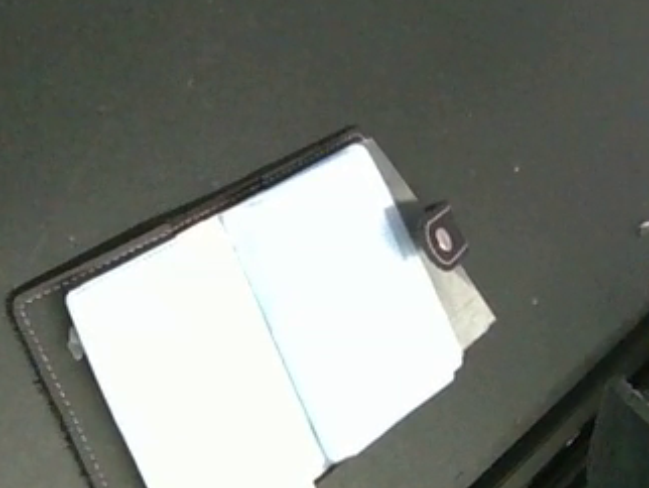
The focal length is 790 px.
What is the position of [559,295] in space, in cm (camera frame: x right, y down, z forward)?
(10.6, 2.2, 37.8)

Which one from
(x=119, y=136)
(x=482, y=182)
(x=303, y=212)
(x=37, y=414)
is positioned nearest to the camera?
(x=37, y=414)

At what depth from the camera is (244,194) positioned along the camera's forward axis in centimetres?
28.1

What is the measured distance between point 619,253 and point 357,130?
170mm

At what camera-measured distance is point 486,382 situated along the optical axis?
343 mm

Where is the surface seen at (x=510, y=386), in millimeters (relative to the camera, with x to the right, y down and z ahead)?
(78, 59, 350)

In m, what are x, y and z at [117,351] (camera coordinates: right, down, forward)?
(-0.063, 0.032, 0.238)

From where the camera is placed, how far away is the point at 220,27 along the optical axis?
28.6 centimetres

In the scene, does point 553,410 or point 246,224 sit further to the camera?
point 553,410

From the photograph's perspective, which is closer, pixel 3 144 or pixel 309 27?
pixel 3 144

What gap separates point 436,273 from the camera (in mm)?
316

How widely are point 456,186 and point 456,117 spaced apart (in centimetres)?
3.2

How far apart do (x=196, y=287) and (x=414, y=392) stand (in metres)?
0.094

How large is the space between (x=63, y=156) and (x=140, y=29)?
5.5cm

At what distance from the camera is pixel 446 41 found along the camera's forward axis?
1.172 ft

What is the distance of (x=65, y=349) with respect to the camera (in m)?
0.237

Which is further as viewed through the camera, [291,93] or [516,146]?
[516,146]

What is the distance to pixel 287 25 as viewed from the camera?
0.305 meters

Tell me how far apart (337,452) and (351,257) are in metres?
0.068

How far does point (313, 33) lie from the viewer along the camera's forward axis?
1.023 ft

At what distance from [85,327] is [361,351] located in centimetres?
10.2

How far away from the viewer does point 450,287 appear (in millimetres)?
319

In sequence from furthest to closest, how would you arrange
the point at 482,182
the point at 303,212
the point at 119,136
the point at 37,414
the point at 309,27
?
the point at 482,182 → the point at 309,27 → the point at 303,212 → the point at 119,136 → the point at 37,414
